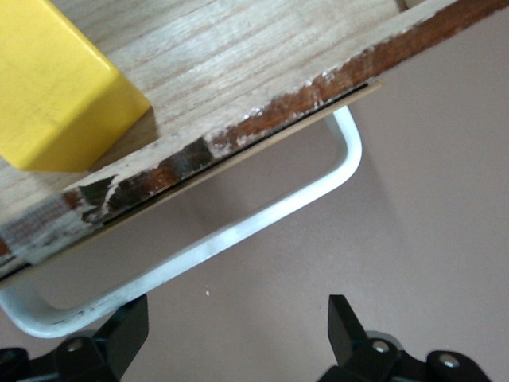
You're looking through the wrist camera. How would you move to aim straight at the handle at x=238, y=230, in millimeters? Format: JSON Count right and up as positive.
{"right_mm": 3, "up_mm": 50}
